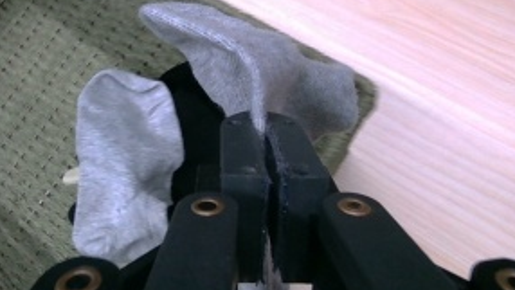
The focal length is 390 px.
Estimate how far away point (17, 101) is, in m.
0.375
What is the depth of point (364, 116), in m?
0.199
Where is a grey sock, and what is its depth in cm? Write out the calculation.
Position in the image: (128, 143)
Endpoints: (80, 167), (174, 170)
Size in the image = sqrt((174 - 80)**2 + (170 - 167)**2) = 94 px
True size ~ 6.4 cm
Distance from the camera = focal length * true size / size in the image = 390 * 6.4 / 94 = 26.6 cm
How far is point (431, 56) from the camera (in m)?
0.310
